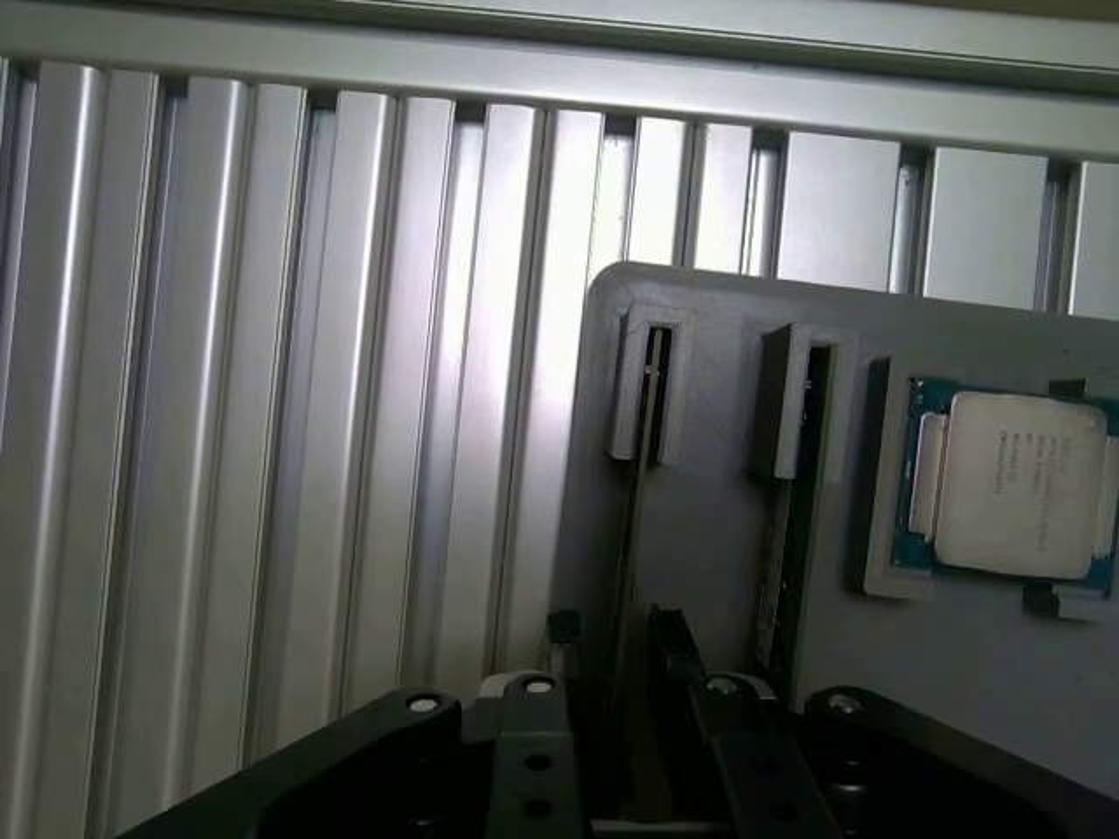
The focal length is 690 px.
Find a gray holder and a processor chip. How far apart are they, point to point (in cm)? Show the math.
Gray holder: at (700, 492), depth ≈ 17.4 cm
Processor chip: at (1013, 485), depth ≈ 16.0 cm
Gap in the image plane ≈ 7.1 cm
Depth gap = 17.4 − 16.0 = 1.4 cm
Straight-line distance = √(gap in the image plane² + depth gap²) = √(7.1² + 1.4²) = 7.2 cm
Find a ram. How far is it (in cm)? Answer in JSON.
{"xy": [628, 560], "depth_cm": 16.0}
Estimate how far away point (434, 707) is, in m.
0.099
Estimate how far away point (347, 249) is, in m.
0.181
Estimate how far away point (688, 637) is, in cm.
13.7
